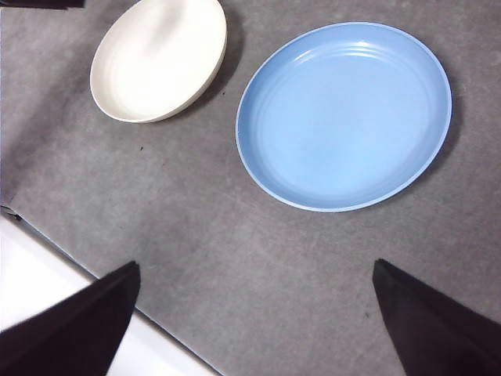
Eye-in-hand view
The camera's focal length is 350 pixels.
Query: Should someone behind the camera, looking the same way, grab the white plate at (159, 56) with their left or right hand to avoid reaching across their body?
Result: left
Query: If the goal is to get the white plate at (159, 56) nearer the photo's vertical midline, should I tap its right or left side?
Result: left
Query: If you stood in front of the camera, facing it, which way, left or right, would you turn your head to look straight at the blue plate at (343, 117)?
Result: left
